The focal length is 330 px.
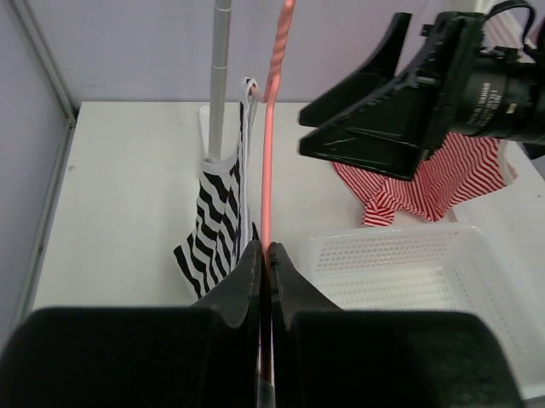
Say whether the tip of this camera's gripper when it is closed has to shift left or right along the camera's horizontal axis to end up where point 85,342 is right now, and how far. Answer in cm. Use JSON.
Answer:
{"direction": "left", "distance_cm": 1.6}

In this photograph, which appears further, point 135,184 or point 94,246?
point 135,184

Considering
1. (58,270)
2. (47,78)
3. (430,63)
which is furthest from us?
(47,78)

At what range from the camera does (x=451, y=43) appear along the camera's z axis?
0.601 ft

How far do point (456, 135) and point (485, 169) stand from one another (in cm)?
8.9

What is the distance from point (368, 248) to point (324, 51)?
0.466 meters

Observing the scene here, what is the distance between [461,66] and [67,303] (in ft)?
1.921

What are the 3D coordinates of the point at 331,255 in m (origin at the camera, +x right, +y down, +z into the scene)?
(0.097, 0.081, 0.554)

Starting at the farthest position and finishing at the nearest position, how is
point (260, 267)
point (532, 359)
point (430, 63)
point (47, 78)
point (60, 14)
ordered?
point (47, 78), point (60, 14), point (532, 359), point (430, 63), point (260, 267)

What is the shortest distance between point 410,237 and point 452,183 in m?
0.151

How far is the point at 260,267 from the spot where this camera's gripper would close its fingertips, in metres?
0.038

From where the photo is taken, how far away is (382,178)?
736 millimetres

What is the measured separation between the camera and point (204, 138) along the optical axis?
72.0 centimetres

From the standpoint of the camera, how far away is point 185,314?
0.109 feet

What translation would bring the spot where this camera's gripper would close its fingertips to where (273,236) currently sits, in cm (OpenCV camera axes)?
(0.2, 3.6, 47.7)

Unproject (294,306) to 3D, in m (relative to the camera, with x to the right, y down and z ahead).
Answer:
(0.005, 0.023, 0.077)

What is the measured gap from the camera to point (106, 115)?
29.32 inches

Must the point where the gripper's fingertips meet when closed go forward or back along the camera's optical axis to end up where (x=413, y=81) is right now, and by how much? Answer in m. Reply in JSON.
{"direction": "forward", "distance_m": 0.046}

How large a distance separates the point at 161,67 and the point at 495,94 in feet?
2.225

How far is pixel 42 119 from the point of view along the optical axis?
65.5cm

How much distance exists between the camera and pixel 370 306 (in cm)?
57.2

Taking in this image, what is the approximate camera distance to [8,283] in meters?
0.520

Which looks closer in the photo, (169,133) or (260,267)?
(260,267)

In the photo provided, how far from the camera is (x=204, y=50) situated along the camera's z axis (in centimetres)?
70.2

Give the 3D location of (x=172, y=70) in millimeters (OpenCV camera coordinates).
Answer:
(-224, -302, 730)

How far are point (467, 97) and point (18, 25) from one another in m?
0.728

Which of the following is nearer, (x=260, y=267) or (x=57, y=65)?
(x=260, y=267)
